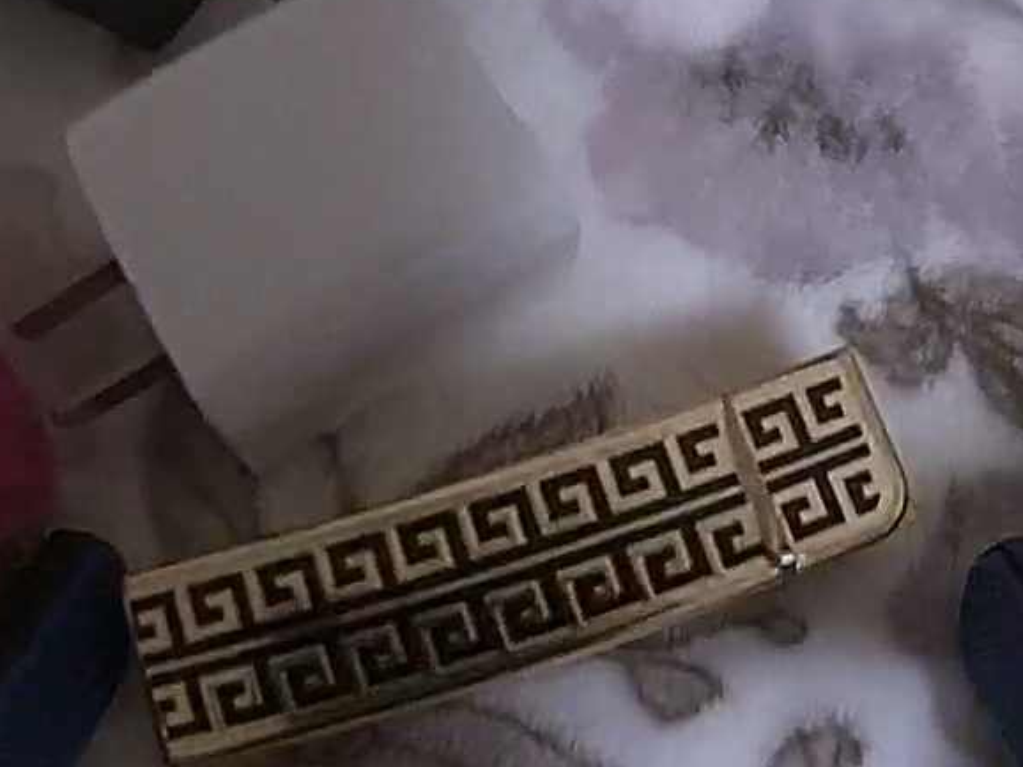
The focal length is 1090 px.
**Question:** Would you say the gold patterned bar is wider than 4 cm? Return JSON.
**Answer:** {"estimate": false}

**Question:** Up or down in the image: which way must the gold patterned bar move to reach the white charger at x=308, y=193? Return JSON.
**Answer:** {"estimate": "up"}

